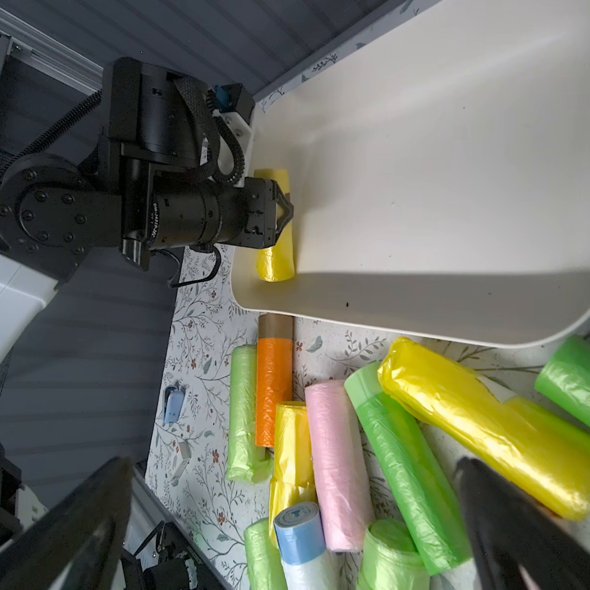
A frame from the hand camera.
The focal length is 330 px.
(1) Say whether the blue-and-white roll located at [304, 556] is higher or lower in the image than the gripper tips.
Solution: The blue-and-white roll located at [304, 556] is lower in the image.
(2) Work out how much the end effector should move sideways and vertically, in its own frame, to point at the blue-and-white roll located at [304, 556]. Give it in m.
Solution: The in-plane displacement from the gripper axis to the blue-and-white roll located at [304, 556] amounts to 0.005 m to the right and 0.235 m down.
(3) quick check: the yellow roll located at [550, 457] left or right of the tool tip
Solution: Relative to the end effector, the yellow roll located at [550, 457] falls on the right.
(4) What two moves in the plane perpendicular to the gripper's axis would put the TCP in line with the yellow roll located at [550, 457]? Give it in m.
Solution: The alignment correction needed for the yellow roll located at [550, 457] in gripper coordinates is 0.150 m to the right and 0.085 m down.
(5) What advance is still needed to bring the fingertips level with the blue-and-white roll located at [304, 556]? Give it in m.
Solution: The along-axis distance from the fingertips to the blue-and-white roll located at [304, 556] works out to 0.099 m.
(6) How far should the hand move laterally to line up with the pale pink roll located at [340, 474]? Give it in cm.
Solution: Lining my fingers up with the pale pink roll located at [340, 474] takes a sideways move of 3.7 cm to the right.
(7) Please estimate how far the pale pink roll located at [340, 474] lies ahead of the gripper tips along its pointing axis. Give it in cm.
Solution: Measured along the approach axis, the fingertips are short of the pale pink roll located at [340, 474] by 13.6 cm.
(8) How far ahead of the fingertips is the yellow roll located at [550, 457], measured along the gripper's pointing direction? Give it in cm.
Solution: The approach-axis offset between the TCP and the yellow roll located at [550, 457] is 7.4 cm.
